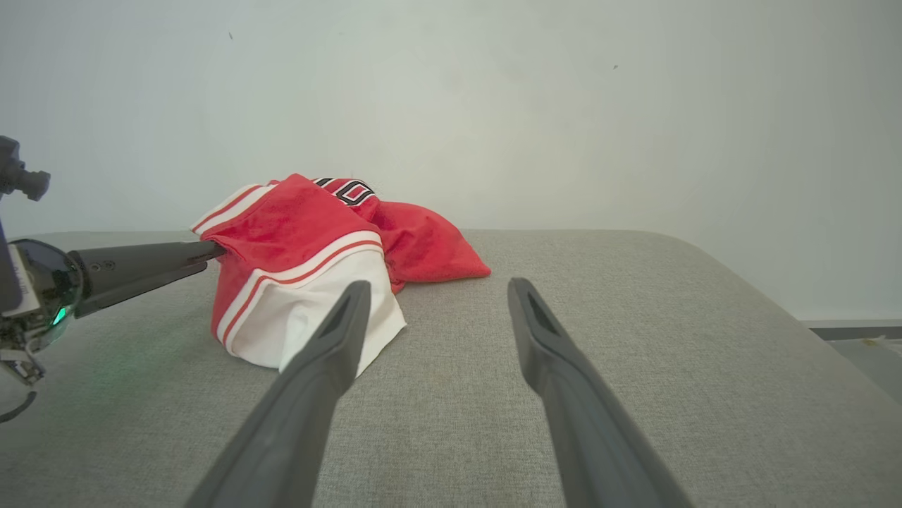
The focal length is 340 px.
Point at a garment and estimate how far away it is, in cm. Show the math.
Pixel: (311, 237)
Edges: (220, 341), (399, 203)
Size in the image = √((399 - 220)² + (341 - 203)²) = 226 px
True size ≈ 18.8 cm
Distance = focal length × true size / size in the image = 340 × 18.8 / 226 = 28.3 cm
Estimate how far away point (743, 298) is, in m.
0.343
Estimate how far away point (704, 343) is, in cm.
27.5
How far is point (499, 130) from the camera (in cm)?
55.8
